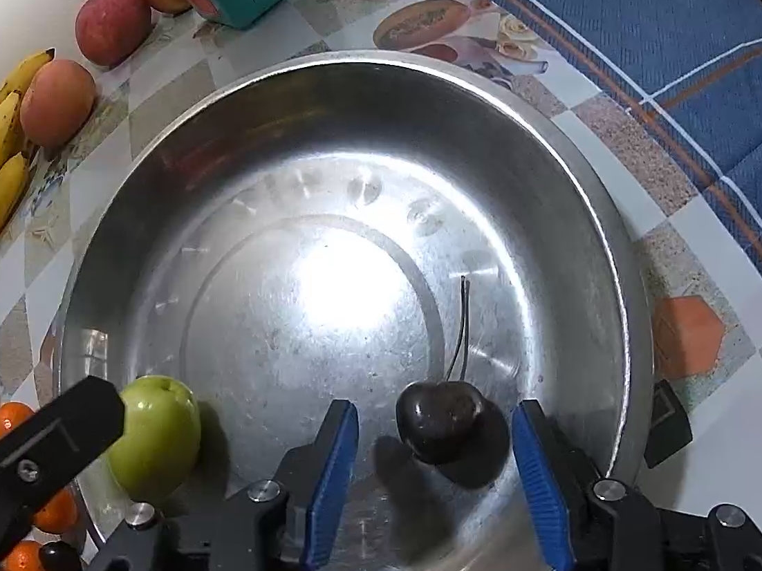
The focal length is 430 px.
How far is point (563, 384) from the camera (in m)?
0.125
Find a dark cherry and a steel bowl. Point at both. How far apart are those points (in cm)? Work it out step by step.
Dark cherry: pixel (435, 415), depth ≈ 11.9 cm
Steel bowl: pixel (281, 256), depth ≈ 16.3 cm
Offset across the image ≈ 8.0 cm
Depth offset = 16.3 − 11.9 = 4.4 cm
Total distance = √(offset across the image² + depth offset²) = √(8.0² + 4.4²) = 9.1 cm
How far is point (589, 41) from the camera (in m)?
0.168
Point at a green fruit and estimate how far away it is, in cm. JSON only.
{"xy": [155, 453], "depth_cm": 12.0}
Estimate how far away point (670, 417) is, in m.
0.123
